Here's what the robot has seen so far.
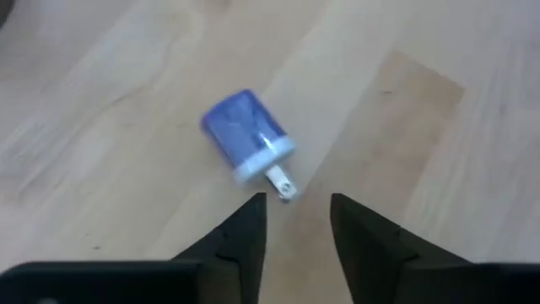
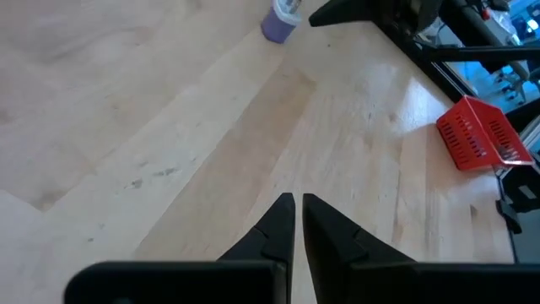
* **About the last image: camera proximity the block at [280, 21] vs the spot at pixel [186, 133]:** the spot at pixel [186, 133]
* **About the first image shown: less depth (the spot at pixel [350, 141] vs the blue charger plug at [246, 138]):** the blue charger plug at [246, 138]
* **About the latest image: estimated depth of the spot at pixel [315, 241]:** 8.4 centimeters
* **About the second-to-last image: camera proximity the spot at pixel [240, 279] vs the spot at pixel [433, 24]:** the spot at pixel [240, 279]
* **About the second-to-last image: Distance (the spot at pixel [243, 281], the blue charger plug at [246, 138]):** 5.8 centimeters
